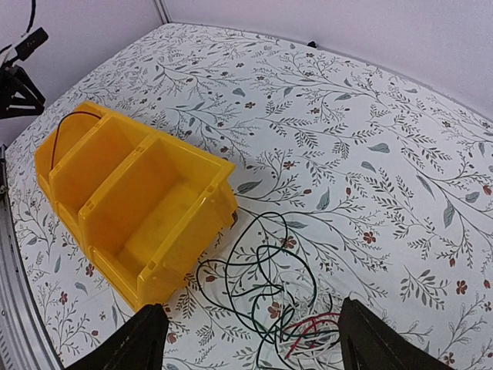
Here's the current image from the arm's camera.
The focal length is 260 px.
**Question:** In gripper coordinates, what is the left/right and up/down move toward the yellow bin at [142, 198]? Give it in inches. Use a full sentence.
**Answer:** The sideways and vertical offset from the gripper's axis to the yellow bin at [142, 198] is 5.2 inches left and 2.5 inches down.

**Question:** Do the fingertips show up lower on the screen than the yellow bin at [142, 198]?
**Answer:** Yes.

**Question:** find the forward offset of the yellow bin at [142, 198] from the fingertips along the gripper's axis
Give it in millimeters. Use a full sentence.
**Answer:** The gripper's remaining advance to be level with the yellow bin at [142, 198] is 213 millimeters.

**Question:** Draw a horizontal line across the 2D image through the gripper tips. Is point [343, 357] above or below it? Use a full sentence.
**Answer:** In the 2D image, point [343, 357] is below the gripper tips.

